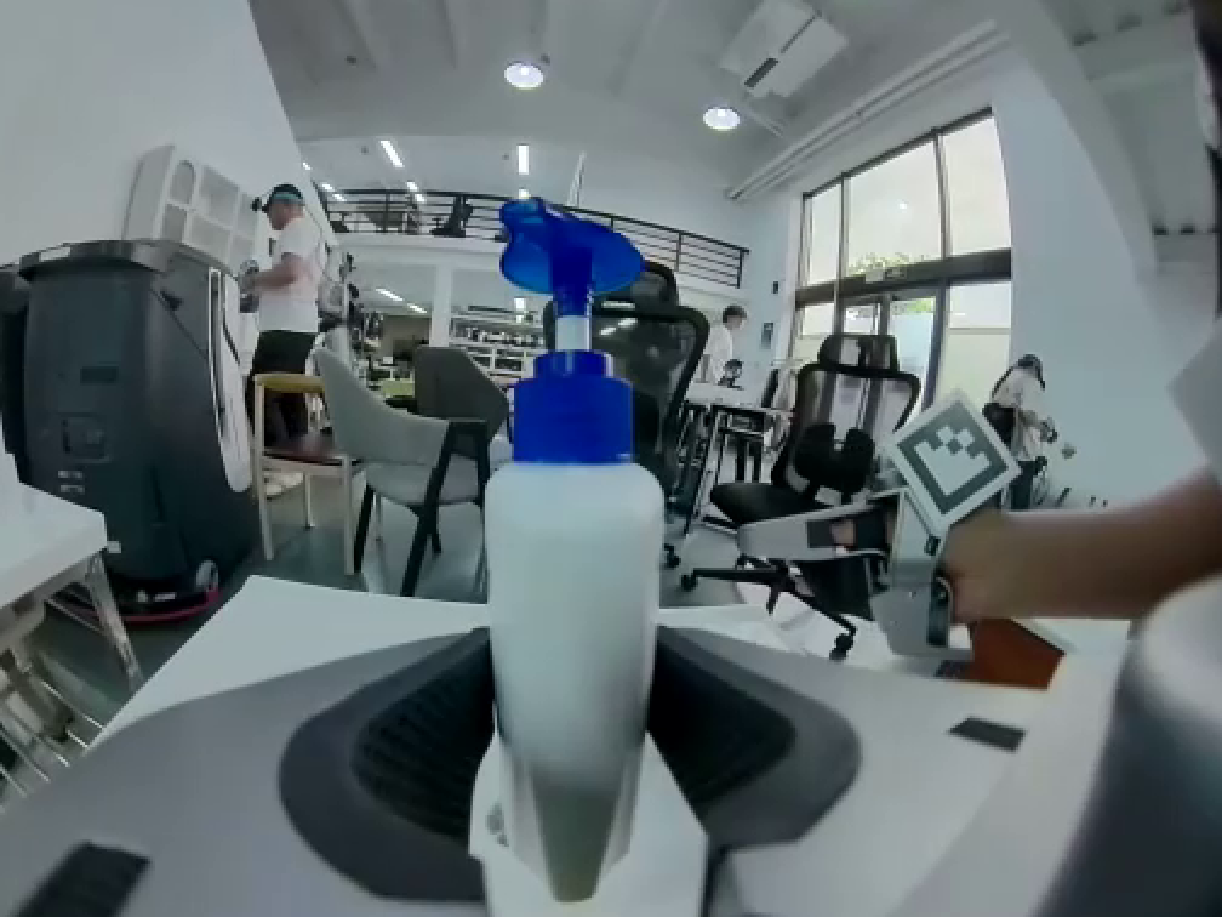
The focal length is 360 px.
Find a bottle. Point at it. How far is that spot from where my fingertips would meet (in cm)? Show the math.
Where the fingertips would meet: at (588, 616), depth: about 11.0 cm
Bottle: at (575, 517), depth: about 8.2 cm
Ahead = object depth - fingertip depth = 8.2 - 11.0 = -2.8 cm
Right of the fingertips: about -0.5 cm
Down from the fingertips: about -3.8 cm
Distance = sqrt(ahead^2 + right^2 + down^2) = sqrt((-2.8)^2 + (-0.5)^2 + (-3.8)^2) = 4.7 cm
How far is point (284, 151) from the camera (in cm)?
210.0
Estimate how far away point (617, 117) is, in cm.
457.1
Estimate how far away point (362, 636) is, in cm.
33.1
